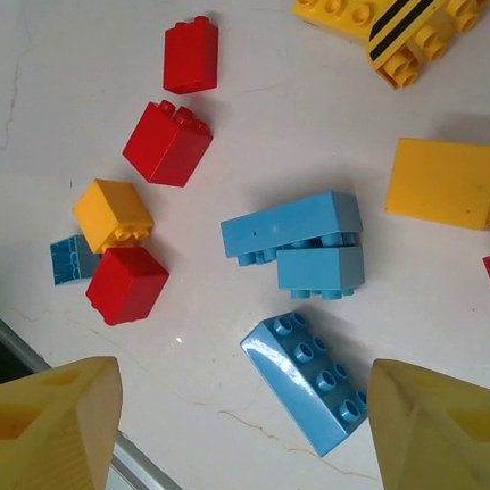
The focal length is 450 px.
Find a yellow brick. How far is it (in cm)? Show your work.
Location: (443, 181)
Edges: (445, 223), (460, 144)
Span in pixels = sqrt((460 - 445)^2 + (223 - 144)^2) = 80 px
True span: about 3.1 cm
Depth = focal length * true span / span in pixels = 450 * 3.1 / 80 = 17.4 cm
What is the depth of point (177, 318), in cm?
29.0
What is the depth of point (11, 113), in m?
0.415
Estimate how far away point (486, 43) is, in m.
0.193
